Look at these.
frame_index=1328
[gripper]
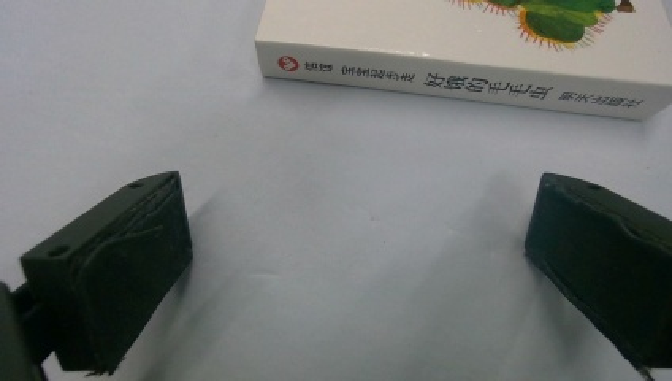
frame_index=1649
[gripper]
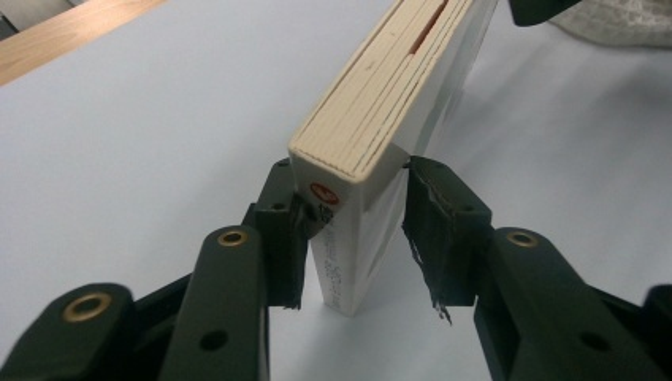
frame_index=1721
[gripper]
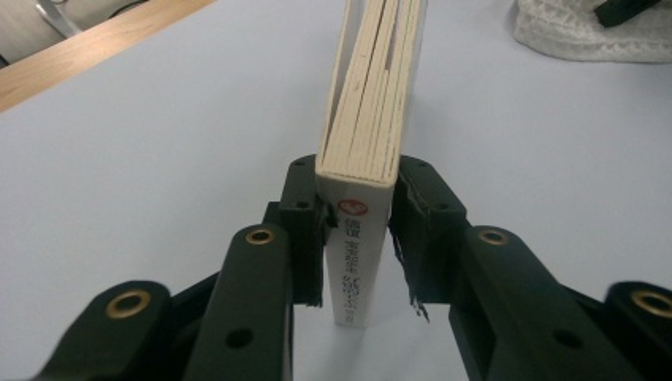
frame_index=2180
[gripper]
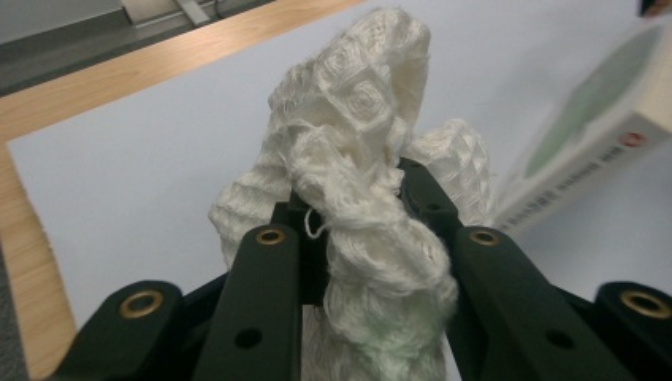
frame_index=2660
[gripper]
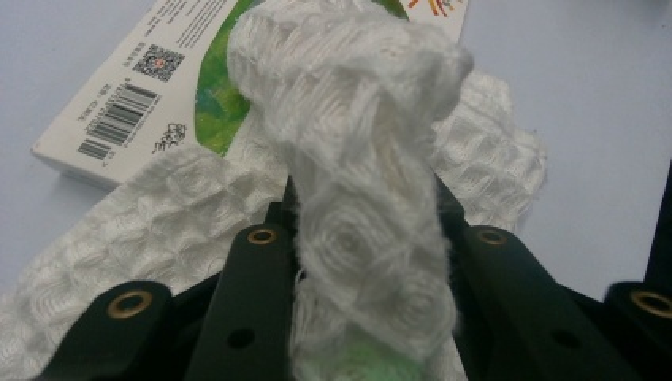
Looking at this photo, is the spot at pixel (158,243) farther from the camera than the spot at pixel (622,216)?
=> Nope
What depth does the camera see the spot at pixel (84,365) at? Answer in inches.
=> It's about 1.9 inches away.
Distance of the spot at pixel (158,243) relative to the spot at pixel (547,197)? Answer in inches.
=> It's about 5.9 inches.
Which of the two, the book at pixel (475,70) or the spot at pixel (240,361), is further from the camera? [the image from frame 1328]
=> It would be the book at pixel (475,70).
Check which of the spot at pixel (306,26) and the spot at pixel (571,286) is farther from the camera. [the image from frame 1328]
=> Farther: the spot at pixel (306,26)
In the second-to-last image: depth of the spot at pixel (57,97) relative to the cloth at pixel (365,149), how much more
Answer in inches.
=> Roughly 9.8 inches farther from the camera.
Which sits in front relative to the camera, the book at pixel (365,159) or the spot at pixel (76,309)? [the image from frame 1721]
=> The book at pixel (365,159) is closer to the camera.
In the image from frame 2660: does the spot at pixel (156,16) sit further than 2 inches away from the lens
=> Yep
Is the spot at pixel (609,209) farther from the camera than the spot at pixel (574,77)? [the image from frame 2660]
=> Nope
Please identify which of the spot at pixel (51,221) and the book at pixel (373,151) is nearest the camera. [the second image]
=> The book at pixel (373,151), by the look of it.
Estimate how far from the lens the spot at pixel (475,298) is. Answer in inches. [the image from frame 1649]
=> Looks like 3.3 inches.
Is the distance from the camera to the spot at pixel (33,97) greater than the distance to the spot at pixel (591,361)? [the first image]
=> Yep
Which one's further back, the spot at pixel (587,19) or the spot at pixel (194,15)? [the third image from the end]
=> It's the spot at pixel (194,15).
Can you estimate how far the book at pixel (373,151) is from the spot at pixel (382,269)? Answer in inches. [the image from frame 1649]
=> Roughly 4.7 inches.
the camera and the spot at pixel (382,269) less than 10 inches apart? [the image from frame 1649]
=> Yep
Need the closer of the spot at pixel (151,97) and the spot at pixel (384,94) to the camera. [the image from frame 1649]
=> The closer one is the spot at pixel (384,94).
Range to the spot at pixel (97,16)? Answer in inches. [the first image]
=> The camera is 5.1 inches from the spot at pixel (97,16).
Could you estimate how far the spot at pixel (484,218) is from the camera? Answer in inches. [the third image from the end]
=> It's roughly 8.2 inches from the lens.
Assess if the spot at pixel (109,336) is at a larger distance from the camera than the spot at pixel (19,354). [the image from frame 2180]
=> Nope
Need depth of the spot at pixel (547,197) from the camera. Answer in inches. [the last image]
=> That's 5.7 inches.
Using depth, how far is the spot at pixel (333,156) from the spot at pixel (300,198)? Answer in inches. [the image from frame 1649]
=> About 0.7 inches apart.
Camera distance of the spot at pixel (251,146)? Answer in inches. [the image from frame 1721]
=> Approximately 9.5 inches.
